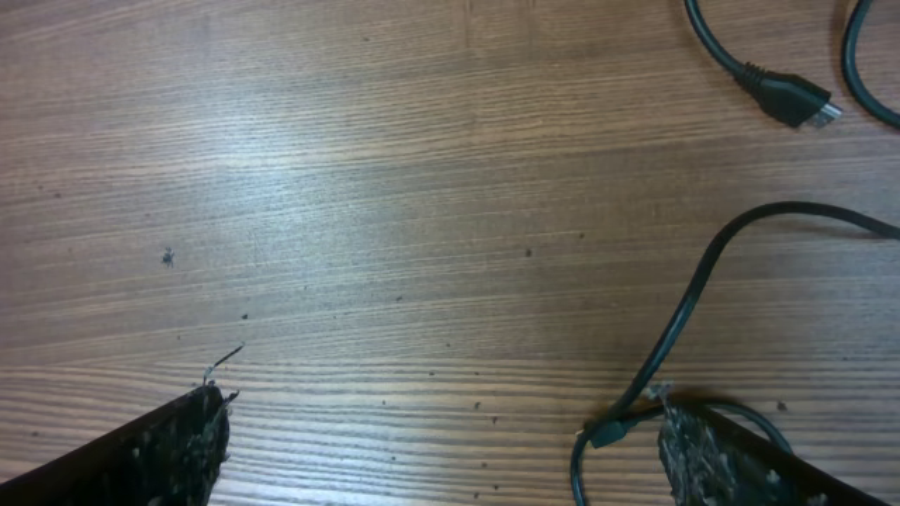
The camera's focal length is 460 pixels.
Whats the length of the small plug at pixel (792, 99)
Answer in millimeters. 56 millimeters
